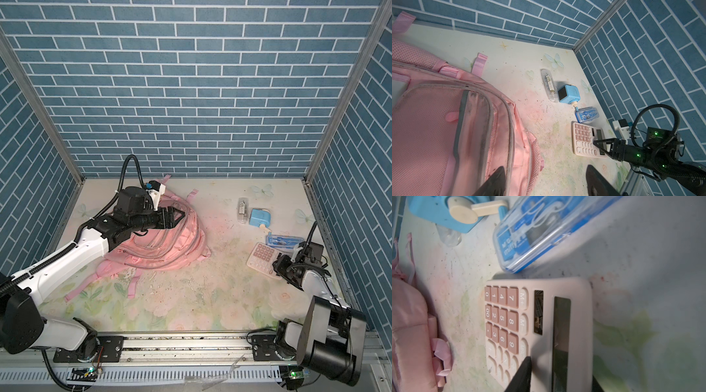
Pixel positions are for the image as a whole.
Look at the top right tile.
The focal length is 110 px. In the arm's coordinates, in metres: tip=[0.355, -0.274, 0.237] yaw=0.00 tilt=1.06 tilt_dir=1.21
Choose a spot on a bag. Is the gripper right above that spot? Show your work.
Bag: pixel (442, 118)
Spot straight below the gripper: (492, 169)
Offset right in the picture ≈ -0.113 m
Offset up in the picture ≈ 0.080 m
Picture right, in the arm's axes = (cos(yaw), sin(yaw)) = (cos(0.00), sin(0.00)) = (1.000, 0.000)
Picture up, in the arm's axes = (-sin(yaw), cos(yaw)) = (0.000, 1.000)
Move = offset right · picture right + offset up · picture up = -0.113 · (1.000, 0.000) + 0.080 · (0.000, 1.000) = (-0.113, 0.080) m
New position = tip + move = (0.355, -0.274) + (-0.113, 0.080) = (0.242, -0.194) m
Distance to move = √((-0.113)² + 0.080²) = 0.138 m
Lined up (within 0.02 m)? 0.138 ≥ 0.02, so no
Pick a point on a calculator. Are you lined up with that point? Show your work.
Calculator: pixel (582, 135)
Spot straight below the gripper: (492, 169)
Offset right in the picture ≈ 0.309 m
Offset up in the picture ≈ 0.108 m
Picture right, in the arm's axes = (cos(yaw), sin(yaw)) = (cos(0.00), sin(0.00)) = (1.000, 0.000)
Picture up, in the arm's axes = (-sin(yaw), cos(yaw)) = (0.000, 1.000)
Move = offset right · picture right + offset up · picture up = 0.309 · (1.000, 0.000) + 0.108 · (0.000, 1.000) = (0.309, 0.108) m
New position = tip + move = (0.355, -0.274) + (0.309, 0.108) = (0.664, -0.166) m
Distance to move = √(0.309² + 0.108²) = 0.327 m
Lined up (within 0.02 m)? 0.327 ≥ 0.02, so no
